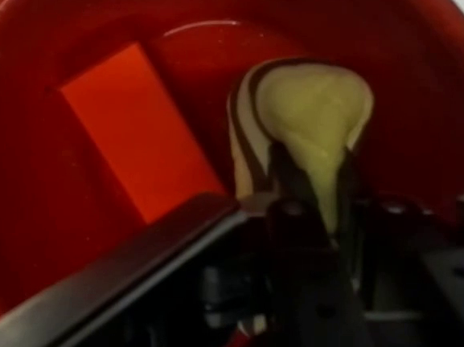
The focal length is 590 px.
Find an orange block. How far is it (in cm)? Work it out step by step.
Position in the image: (124, 106)
Edge pixels: (106, 160), (181, 116)
Apparent size = sqrt((181 - 106)^2 + (160 - 116)^2) = 87 px
Physical size: about 2.8 cm
Depth = focal length * physical size / apparent size = 590 * 2.8 / 87 = 19.0 cm
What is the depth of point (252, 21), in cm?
18.9
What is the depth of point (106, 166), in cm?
19.1
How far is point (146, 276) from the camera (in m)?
0.103
